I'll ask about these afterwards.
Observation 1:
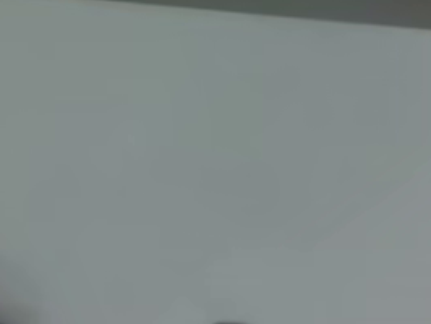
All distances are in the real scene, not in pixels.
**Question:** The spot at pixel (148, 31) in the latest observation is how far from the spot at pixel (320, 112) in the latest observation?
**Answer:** 111 millimeters

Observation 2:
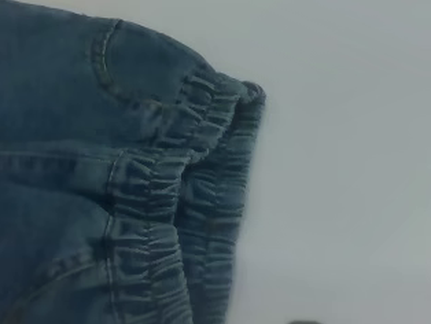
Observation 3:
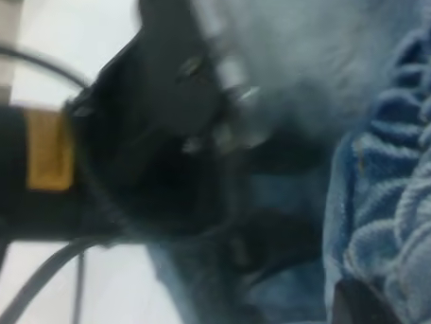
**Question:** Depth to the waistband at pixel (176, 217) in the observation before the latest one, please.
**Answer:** 510 millimeters

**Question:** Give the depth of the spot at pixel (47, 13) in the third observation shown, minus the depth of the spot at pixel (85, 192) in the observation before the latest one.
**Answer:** 292 millimeters

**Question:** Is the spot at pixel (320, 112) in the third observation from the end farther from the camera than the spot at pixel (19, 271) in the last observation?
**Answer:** Nope

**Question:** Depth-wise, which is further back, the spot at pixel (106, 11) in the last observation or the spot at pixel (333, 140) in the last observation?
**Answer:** The spot at pixel (106, 11) in the last observation

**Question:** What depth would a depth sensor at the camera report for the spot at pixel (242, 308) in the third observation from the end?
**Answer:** 530 millimeters

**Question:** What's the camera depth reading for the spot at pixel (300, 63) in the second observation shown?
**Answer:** 624 millimeters

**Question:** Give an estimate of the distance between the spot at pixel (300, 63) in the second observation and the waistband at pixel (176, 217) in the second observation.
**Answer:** 180 millimeters

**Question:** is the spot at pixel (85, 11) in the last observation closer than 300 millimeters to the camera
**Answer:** Nope

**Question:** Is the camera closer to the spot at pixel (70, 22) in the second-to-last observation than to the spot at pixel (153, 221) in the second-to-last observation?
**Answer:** Nope

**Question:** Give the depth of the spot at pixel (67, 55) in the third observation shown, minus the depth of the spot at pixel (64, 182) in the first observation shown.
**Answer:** 163 millimeters

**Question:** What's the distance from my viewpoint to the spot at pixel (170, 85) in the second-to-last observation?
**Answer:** 573 millimeters

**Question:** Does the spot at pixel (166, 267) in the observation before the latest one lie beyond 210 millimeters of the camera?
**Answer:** Yep

